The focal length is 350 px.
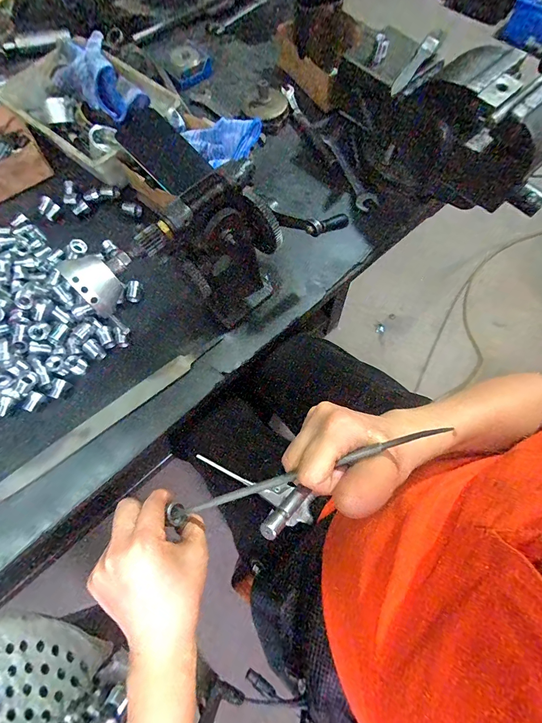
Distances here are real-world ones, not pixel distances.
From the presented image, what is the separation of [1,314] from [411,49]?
601 millimetres

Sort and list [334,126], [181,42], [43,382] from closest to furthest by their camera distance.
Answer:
[43,382], [334,126], [181,42]

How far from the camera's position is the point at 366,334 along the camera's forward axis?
1074mm

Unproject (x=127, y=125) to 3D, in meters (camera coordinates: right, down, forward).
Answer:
(-0.208, -0.342, 0.503)

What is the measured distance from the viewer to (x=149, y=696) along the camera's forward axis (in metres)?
0.230

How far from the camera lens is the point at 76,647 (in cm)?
37.0

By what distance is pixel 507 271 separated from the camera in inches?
47.28

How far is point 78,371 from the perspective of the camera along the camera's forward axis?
0.431 meters

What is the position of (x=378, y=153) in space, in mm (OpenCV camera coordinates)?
(160, -309, 516)

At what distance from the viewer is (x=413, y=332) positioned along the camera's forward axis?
1083 mm

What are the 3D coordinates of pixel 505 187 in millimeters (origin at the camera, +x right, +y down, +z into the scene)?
(305, -226, 452)

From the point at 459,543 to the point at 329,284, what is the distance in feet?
1.105

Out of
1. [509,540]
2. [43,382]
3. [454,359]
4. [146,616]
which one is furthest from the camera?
[454,359]

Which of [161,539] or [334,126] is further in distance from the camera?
[334,126]

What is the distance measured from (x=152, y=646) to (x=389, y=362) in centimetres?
94.0

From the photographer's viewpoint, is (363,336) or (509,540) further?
(363,336)

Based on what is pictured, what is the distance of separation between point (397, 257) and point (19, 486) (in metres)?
1.121

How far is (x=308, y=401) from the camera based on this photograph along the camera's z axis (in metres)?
0.504

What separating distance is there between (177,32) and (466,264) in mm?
1011

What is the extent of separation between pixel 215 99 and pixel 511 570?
2.428 ft

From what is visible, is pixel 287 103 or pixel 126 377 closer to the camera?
pixel 126 377

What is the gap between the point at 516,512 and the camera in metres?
0.225

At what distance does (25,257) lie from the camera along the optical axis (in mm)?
479
